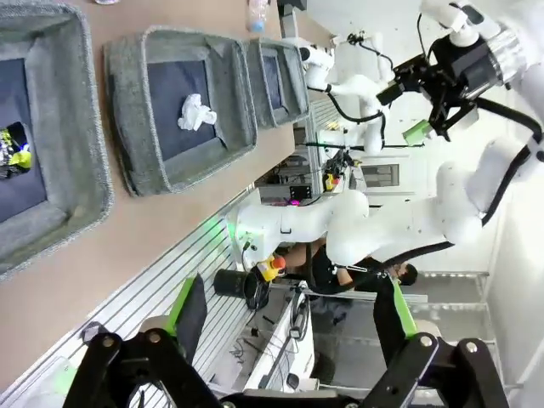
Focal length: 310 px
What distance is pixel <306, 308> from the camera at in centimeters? Its depth is about 122.8 cm.
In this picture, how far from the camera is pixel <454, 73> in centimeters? It's 31.5 cm away.
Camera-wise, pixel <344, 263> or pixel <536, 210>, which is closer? Pixel <344, 263> is nearer the lens.
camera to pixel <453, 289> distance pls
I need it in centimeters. Depth: 368.7 cm.
